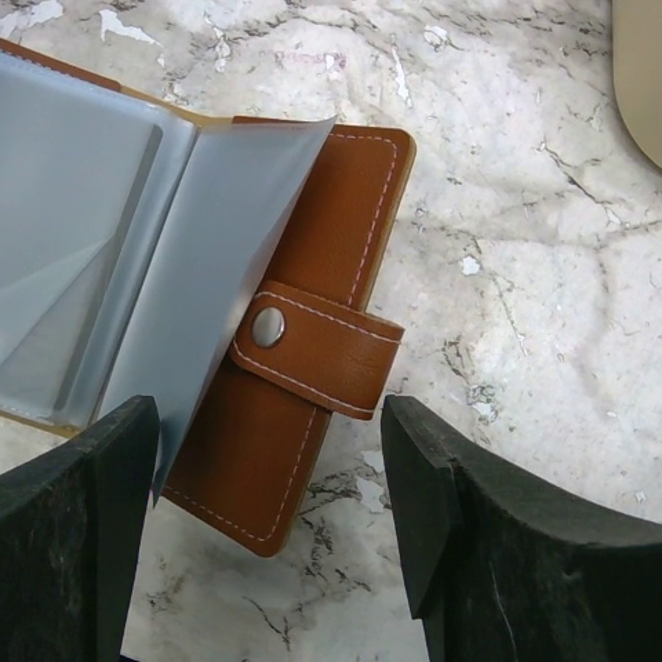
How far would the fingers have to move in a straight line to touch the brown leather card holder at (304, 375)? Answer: 14 mm
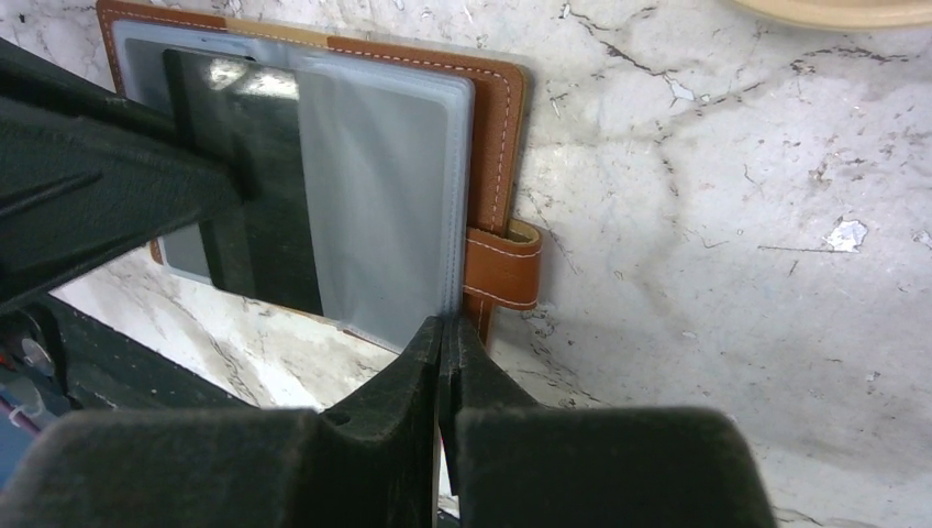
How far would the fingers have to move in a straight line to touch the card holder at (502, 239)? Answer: 36 mm
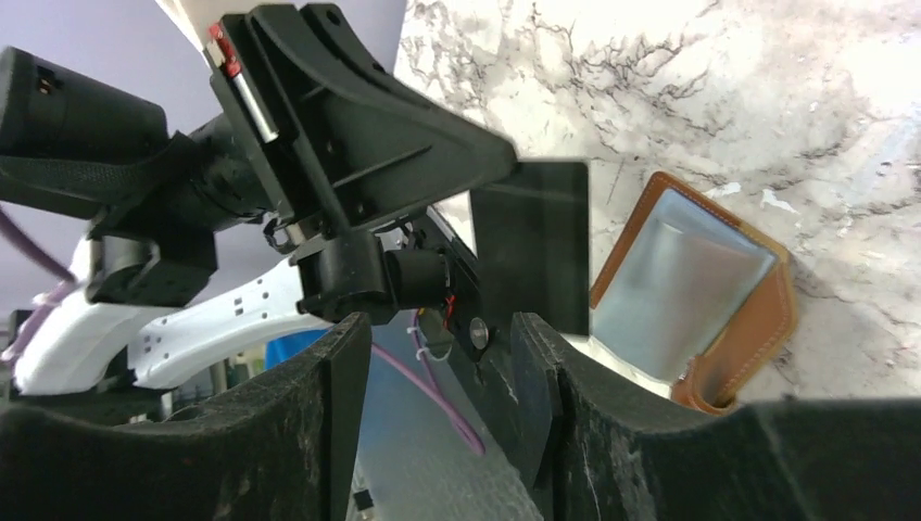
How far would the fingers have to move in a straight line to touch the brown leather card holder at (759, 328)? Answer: 149 mm
